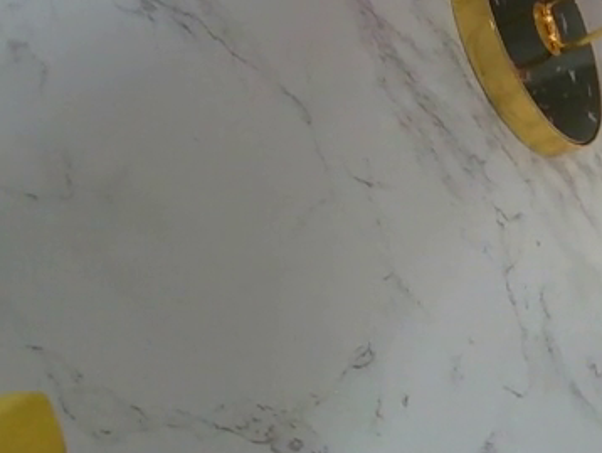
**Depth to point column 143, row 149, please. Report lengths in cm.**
approx. 20.0 centimeters

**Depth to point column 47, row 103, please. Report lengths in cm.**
approx. 18.4 centimeters

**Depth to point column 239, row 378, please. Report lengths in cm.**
approx. 20.2 centimeters

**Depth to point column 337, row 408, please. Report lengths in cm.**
approx. 22.5 centimeters

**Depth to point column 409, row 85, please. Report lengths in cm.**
approx. 30.7 centimeters

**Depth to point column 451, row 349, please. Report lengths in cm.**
approx. 27.8 centimeters

